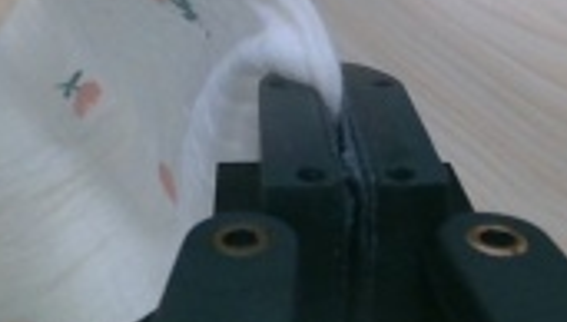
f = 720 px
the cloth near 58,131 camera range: 311 mm
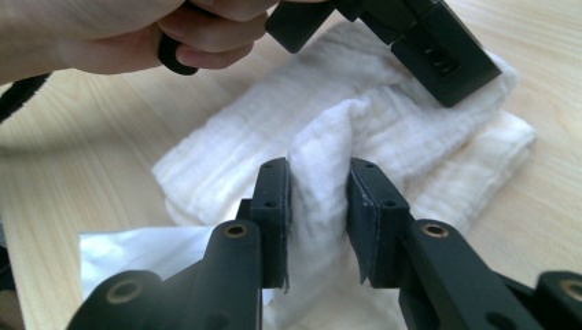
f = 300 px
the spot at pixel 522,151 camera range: 126 mm
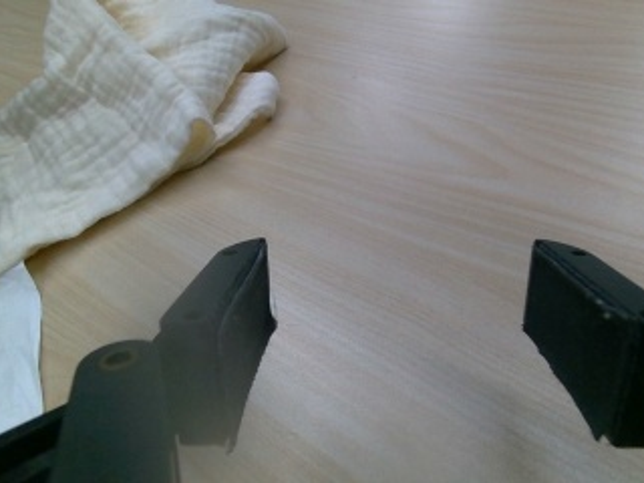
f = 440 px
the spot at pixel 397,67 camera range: 249 mm
